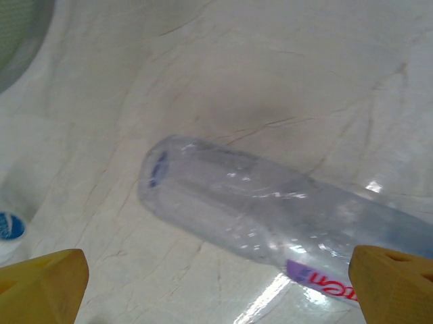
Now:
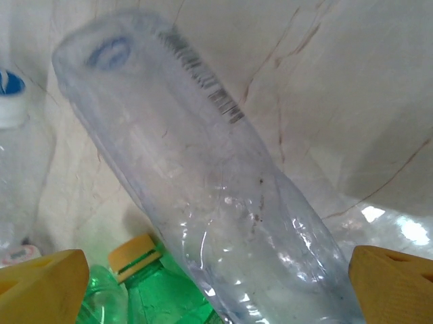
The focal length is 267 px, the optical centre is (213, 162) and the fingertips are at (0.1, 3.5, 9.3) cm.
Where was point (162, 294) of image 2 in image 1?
out of view
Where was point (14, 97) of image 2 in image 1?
[16, 239]
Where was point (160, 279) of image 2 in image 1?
out of view
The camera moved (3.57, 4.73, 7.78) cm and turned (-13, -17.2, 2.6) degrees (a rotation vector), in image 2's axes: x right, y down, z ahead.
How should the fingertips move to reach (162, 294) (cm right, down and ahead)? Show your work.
Same point in image 1: out of view, so can't triangulate
Estimated depth ≈ 17.7 cm
Right of the camera = (x − centre x) × depth ÷ focal length = (162 − 213) × 17.7 ÷ 267 = -3.4 cm
Down from the camera = (y − centre y) × depth ÷ focal length = (294 − 162) × 17.7 ÷ 267 = 8.8 cm
From the fingertips = (right, down, depth) − fingertips = (-3.4, 8.8, 17.7) − (0.1, 3.5, 9.3) = (-3.5, 5.3, 8.4) cm
If I closed now, would that point be between the fingertips? no
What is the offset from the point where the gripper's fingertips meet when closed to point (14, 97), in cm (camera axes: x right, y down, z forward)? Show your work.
Same point in image 1: (16, 239)
Lens distortion: small
Without the rotation = (16, 239) rotated by (13, 17.2, -2.6) degrees = (126, 175)
Shift in x = 126 − 14 = 112 px
Pixels from centre = 126 − 213 = -87 px
Depth = (focal length × move right − pixels from centre × move ahead) ÷ shift = (267 × 3.57 − (-87) × 7.78) ÷ 112 = (953.19 − (-676.86)) ÷ 112 = 1630.05 ÷ 112 = 14.6 cm
Right of the camera = (x − centre x) × depth ÷ focal length = (14 − 213) × 14.6 ÷ 267 = -10.9 cm
Down from the camera = (y − centre y) × depth ÷ focal length = (97 − 162) × 14.6 ÷ 267 = -3.6 cm
From the fingertips = (right, down, depth) − fingertips = (-10.9, -3.6, 14.6) − (0.1, 3.5, 9.3) = (-11.0, -7.1, 5.3) cm
If I closed now, would that point be between the fingertips? no
